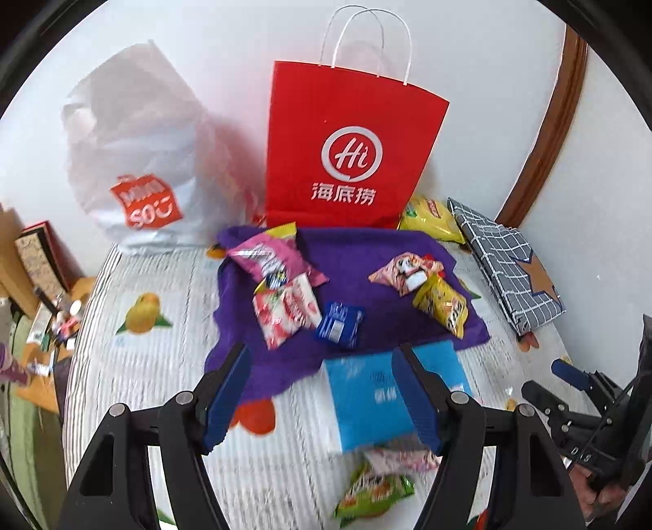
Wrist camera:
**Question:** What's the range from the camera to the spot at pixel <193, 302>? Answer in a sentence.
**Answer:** The spot at pixel <193, 302> appears at a camera distance of 29.7 cm.

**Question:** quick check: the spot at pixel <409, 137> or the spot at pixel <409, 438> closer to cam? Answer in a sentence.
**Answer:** Comparing the spot at pixel <409, 137> and the spot at pixel <409, 438>, the smaller distance from the camera belongs to the spot at pixel <409, 438>.

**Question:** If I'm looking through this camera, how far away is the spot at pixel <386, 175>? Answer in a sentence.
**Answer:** The z-distance from the camera to the spot at pixel <386, 175> is 33.3 cm.

